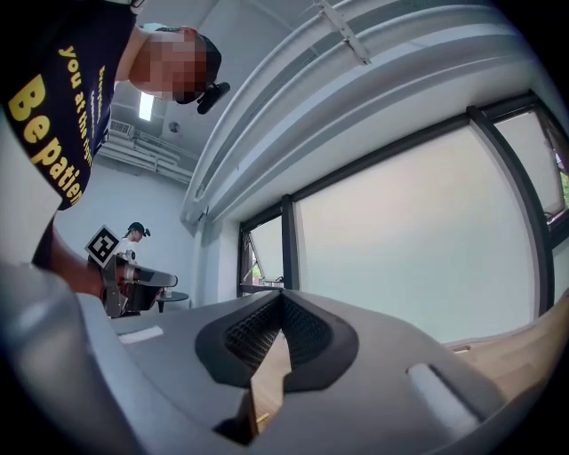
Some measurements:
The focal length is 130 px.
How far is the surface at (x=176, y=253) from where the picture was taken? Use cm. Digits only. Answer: 199.1
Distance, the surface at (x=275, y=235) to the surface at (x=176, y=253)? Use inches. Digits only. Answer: 73.8
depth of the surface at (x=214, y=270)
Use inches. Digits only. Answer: 63.7
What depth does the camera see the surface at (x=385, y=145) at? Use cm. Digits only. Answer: 70.4
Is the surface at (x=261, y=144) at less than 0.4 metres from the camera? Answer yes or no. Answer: no
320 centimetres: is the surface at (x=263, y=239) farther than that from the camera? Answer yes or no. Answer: no
